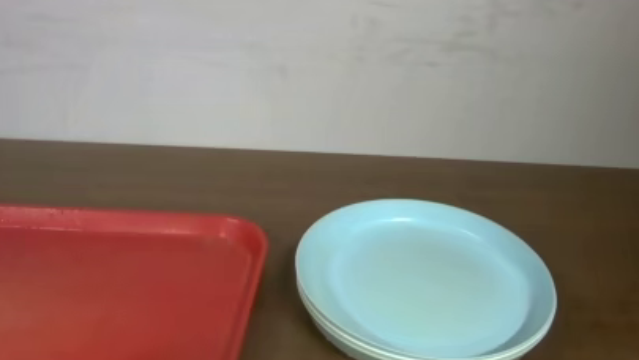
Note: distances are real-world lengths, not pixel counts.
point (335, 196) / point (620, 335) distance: 28.0cm
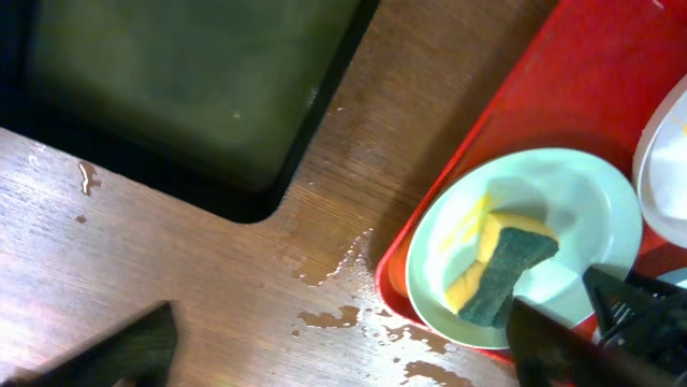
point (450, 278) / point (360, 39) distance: 20.9cm
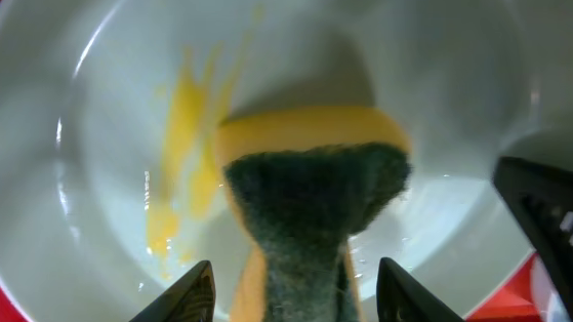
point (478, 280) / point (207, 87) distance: 13.8cm
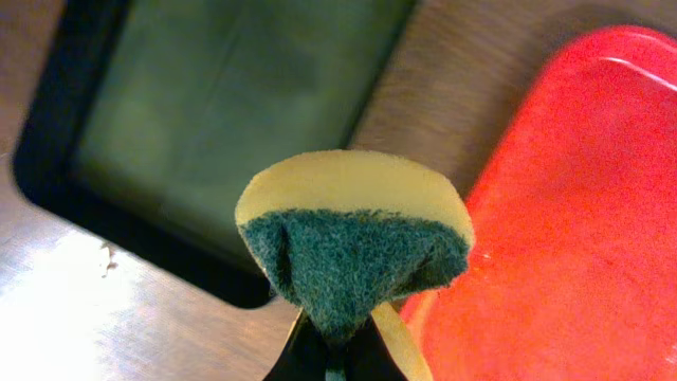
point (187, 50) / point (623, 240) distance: 32.2cm
